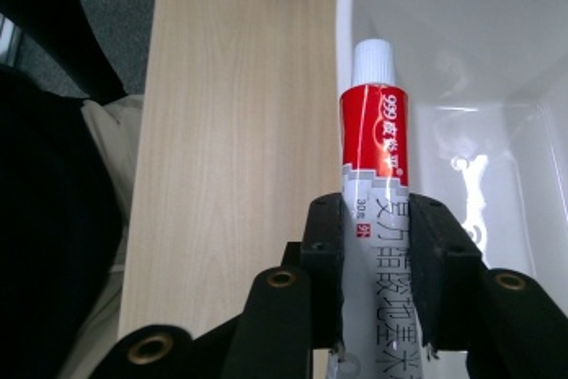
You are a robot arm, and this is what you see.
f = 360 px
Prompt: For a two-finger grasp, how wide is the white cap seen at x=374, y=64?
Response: 1.2 centimetres.

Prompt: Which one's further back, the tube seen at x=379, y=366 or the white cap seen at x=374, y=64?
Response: The white cap.

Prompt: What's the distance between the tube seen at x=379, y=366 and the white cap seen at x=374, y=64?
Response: 8.6 centimetres.

